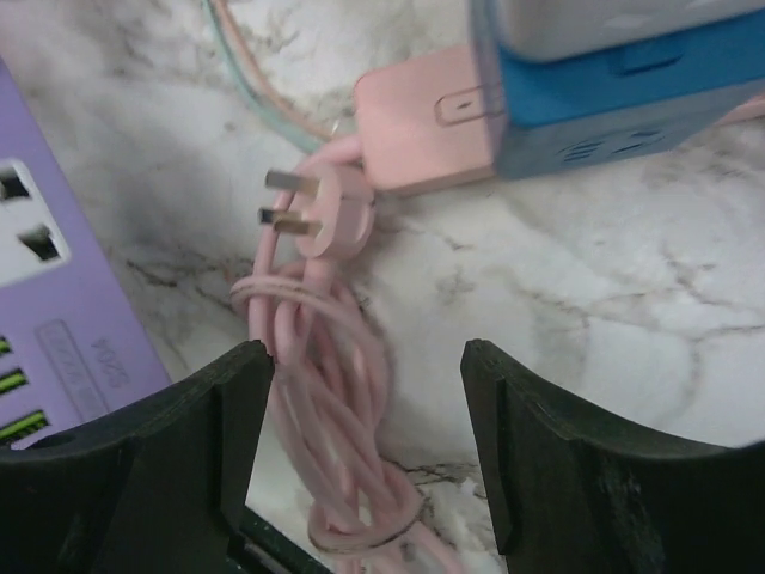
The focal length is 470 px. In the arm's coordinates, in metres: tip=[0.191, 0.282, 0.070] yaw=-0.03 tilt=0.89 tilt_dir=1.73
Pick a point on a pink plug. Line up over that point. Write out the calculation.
Pink plug: at (322, 215)
Going straight down, the gripper lands at: (401, 334)
Error right in the image ≈ -0.020 m
Error up in the image ≈ 0.046 m
Image right, in the arm's axes = (cos(yaw), sin(yaw)) = (cos(-0.03), sin(-0.03)) = (1.000, -0.030)
Image up, in the arm's axes = (-sin(yaw), cos(yaw)) = (0.030, 1.000)
Move = error right · image right + error up · image up = -0.020 · (1.000, -0.030) + 0.046 · (0.030, 1.000) = (-0.019, 0.047) m
Goal = tip + move = (0.191, 0.282) + (-0.019, 0.047) = (0.172, 0.329) m
Length of the move = √((-0.019)² + 0.047²) = 0.051 m
Lined up before the move (within 0.02 m)? 0.051 ≥ 0.02, so no
